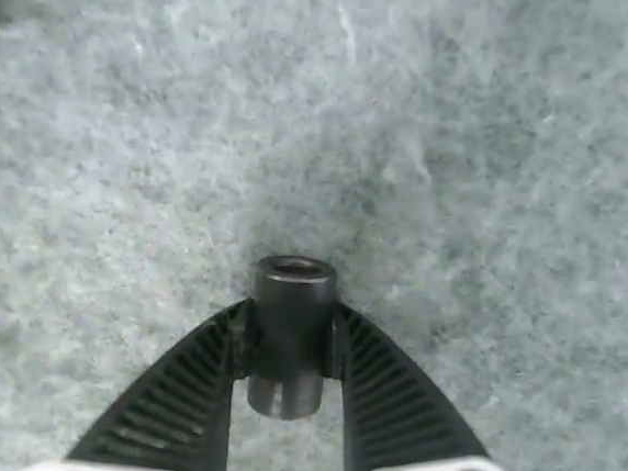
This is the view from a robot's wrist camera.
the spot at pixel (600, 284) to the spot at pixel (294, 15) straight line (cm)	10.1
camera distance difference the spot at pixel (303, 468) vs the spot at pixel (294, 15) (cm)	2.3
camera range to the spot at pixel (96, 378) (cm)	13.2
